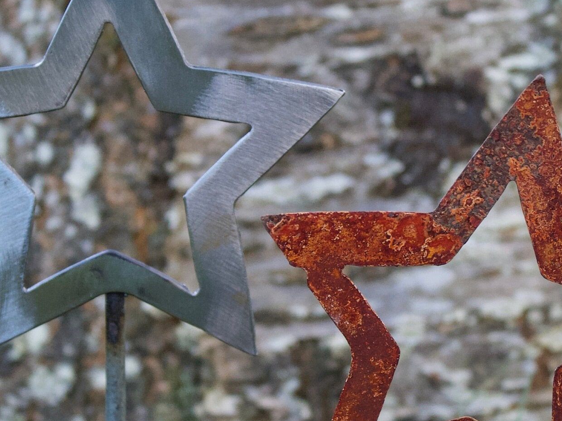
Need depth of the rusty metal star near (558, 261) from the camera. Answer in meters.
Approximately 0.354 m
Need depth of the silver metal star near (167, 92) from the camera. Answer in meters.
Approximately 0.353 m
Need depth of pixel (495, 4) from the camera. Answer in meters.
Approximately 0.445 m
Need depth of pixel (233, 306) from the camera. Answer in meters.
Approximately 0.350 m
Need depth of pixel (30, 138) from the camera. Answer in meters.
Approximately 0.450 m
Need depth of pixel (458, 329) from the camera. Answer in meters.
Approximately 0.442 m
How far does the rusty metal star near (558, 261) sit from the silver metal star near (167, 92) in meters?
Approximately 0.103 m
